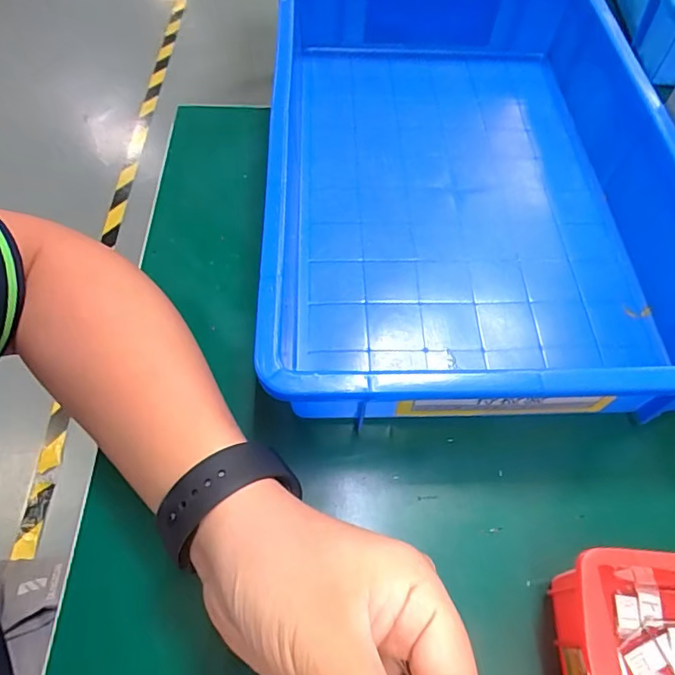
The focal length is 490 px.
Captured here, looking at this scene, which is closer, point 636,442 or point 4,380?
point 636,442

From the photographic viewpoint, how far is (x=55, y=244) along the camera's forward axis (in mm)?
281

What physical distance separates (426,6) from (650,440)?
418 mm

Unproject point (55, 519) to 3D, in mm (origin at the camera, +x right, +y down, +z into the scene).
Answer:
(-525, 340, 943)

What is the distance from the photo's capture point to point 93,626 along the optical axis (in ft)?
0.817

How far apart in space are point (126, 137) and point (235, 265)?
1.253 m

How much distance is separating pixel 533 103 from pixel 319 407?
369 mm

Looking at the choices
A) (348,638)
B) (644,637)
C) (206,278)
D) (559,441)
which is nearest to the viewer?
(348,638)

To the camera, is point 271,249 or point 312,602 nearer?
point 312,602

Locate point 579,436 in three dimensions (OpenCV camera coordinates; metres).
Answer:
(0.153, 0.062, 0.307)

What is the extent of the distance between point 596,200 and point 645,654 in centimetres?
32.1

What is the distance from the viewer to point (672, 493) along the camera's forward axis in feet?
0.962

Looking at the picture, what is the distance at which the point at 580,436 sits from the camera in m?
0.307

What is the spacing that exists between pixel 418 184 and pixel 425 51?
0.573 feet

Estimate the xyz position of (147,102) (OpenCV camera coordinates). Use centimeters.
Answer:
(-50.4, -62.7, 133.6)

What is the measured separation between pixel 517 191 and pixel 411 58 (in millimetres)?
185

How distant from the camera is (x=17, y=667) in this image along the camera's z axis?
0.406 meters

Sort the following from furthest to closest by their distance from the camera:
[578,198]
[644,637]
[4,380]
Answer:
[4,380] → [578,198] → [644,637]

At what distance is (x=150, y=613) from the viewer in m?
0.250

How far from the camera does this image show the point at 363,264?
36.7 cm

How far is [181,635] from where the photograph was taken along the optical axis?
0.247 meters

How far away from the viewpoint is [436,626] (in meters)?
0.178

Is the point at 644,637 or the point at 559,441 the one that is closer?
the point at 644,637
